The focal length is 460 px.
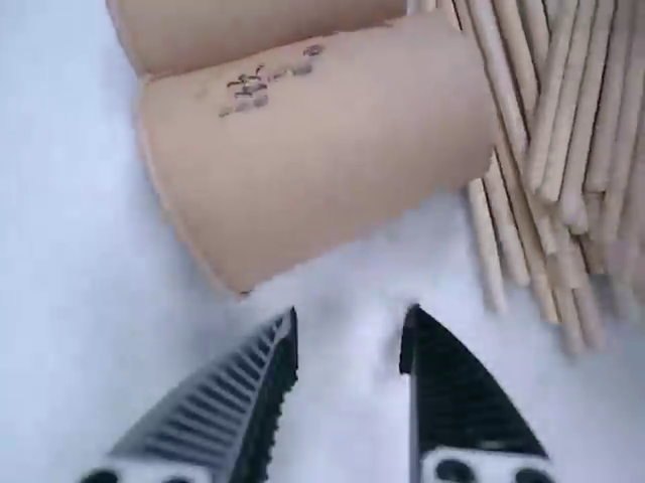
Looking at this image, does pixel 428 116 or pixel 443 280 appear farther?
pixel 443 280

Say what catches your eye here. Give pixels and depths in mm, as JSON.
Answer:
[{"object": "wooden chopsticks", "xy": [565, 151], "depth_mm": 126}]

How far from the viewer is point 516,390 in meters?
0.138

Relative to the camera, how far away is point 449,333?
0.120 meters

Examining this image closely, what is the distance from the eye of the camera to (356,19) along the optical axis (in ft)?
0.413

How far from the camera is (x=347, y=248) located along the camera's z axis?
15.4cm

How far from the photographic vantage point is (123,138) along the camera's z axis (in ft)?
0.588

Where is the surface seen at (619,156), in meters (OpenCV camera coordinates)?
(0.081, -0.021, 0.122)

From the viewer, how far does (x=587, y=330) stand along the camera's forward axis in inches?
5.13

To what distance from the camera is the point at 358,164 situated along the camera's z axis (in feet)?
0.355

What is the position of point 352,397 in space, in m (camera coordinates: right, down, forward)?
(0.013, 0.053, 0.149)

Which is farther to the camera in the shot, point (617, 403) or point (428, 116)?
point (617, 403)

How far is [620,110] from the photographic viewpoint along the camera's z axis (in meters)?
0.124

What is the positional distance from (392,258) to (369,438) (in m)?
0.058

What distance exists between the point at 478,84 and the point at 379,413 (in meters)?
0.101

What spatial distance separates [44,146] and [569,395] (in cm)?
20.9

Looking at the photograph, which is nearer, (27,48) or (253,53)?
(253,53)

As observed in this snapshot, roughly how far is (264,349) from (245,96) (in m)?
0.062
